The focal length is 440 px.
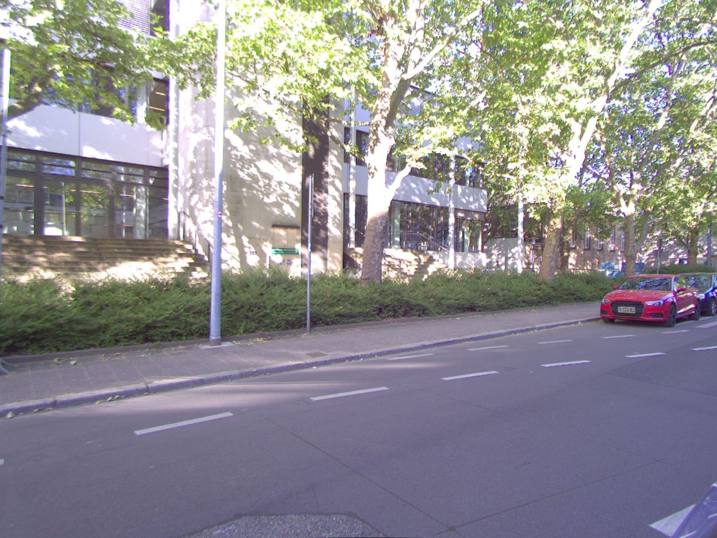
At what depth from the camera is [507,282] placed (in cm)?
1474

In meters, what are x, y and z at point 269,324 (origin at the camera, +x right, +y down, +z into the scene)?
(-1.79, 1.08, 9.09)

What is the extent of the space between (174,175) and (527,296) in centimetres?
1320

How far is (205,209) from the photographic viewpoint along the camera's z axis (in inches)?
655

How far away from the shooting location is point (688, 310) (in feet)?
41.4

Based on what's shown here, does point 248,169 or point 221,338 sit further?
point 248,169

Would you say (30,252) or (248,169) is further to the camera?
(248,169)

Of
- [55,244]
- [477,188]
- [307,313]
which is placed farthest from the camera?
[477,188]

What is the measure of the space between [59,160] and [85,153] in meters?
4.92

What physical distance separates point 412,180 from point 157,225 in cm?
1575

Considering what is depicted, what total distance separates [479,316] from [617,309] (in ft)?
12.6

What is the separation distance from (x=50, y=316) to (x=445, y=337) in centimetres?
698

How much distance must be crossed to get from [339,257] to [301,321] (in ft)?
34.6

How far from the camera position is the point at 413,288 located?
13585 millimetres

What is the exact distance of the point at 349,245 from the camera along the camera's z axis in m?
21.3

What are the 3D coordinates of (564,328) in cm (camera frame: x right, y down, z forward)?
(536, 148, 1143)

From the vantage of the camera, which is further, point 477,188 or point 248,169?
point 477,188

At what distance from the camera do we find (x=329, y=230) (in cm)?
1947

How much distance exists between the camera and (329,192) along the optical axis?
63.9 feet

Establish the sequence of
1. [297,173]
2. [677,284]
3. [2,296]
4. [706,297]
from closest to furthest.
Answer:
1. [2,296]
2. [677,284]
3. [706,297]
4. [297,173]

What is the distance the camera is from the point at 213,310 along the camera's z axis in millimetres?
8045

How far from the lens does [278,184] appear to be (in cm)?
1790

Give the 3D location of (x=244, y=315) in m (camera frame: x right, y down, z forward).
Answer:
(-2.29, 0.90, 9.01)
